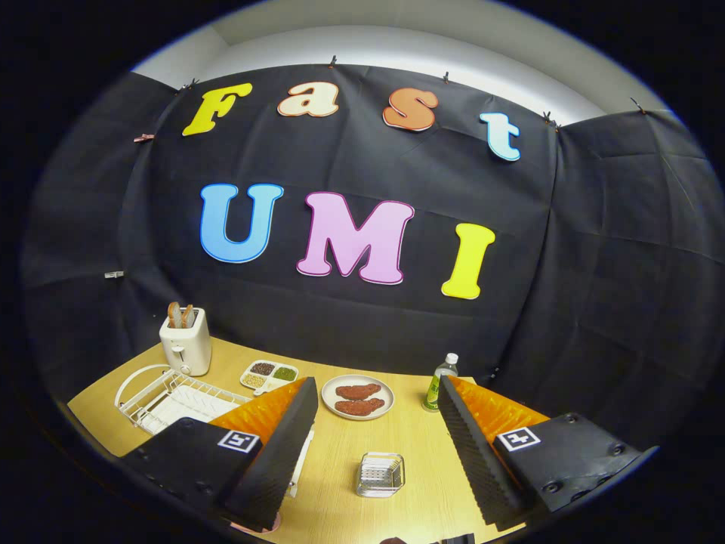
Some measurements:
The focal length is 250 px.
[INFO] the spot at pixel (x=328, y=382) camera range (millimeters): 632
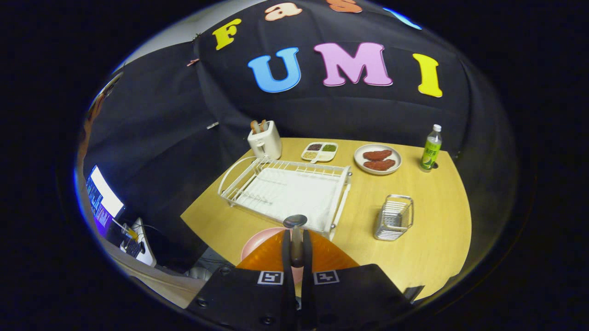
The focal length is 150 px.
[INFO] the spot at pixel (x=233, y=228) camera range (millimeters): 442
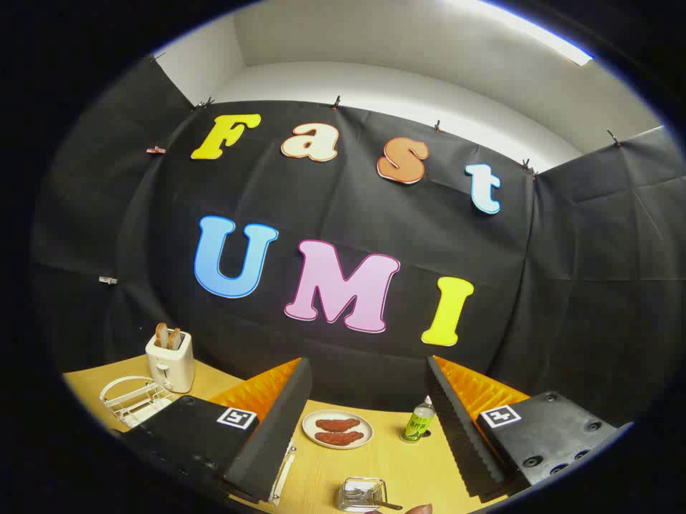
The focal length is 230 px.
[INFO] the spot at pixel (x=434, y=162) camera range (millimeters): 841
